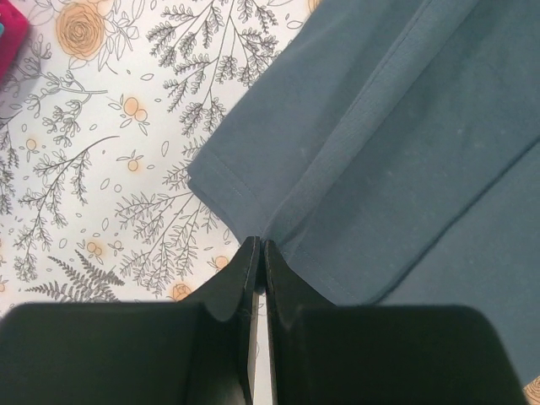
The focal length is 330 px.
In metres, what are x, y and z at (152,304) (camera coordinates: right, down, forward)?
(-0.011, 0.010, 0.034)

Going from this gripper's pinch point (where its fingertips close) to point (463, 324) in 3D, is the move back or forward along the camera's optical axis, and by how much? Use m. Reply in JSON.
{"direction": "back", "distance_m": 0.117}

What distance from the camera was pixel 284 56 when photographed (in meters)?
0.211

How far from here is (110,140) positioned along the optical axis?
24.5cm

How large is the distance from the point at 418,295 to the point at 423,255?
28 mm

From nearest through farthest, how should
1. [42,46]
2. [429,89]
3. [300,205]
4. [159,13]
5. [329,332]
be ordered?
1. [329,332]
2. [300,205]
3. [429,89]
4. [159,13]
5. [42,46]

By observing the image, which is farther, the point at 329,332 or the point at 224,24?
the point at 224,24

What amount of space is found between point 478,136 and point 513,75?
0.038m

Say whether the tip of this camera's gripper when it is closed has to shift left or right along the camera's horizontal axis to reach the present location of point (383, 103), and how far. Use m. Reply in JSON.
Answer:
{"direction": "right", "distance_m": 0.061}

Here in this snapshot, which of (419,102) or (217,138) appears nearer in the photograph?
(419,102)

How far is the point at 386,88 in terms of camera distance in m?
0.162

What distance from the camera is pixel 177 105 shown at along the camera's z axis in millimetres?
230

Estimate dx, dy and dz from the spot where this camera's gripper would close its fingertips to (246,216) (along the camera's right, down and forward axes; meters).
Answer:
(-0.010, -0.011, 0.081)

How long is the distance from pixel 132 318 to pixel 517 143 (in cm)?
24.2

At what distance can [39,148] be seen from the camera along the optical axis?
258mm

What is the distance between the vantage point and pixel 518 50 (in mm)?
189

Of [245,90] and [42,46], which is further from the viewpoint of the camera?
[42,46]

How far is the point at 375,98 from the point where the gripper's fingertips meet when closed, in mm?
91

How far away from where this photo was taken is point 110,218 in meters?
0.257

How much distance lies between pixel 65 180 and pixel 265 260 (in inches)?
8.46

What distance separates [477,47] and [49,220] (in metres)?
0.328

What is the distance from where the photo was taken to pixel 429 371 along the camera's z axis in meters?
0.029

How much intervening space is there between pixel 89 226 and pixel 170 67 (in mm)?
139

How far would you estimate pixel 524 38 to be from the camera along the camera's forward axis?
0.187m

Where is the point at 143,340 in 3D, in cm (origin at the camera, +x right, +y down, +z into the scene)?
(-1.1, 1.3, 3.1)

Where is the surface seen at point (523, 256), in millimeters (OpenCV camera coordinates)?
(167, 33, 210)

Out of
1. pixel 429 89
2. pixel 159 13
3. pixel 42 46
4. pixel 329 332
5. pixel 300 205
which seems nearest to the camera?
pixel 329 332
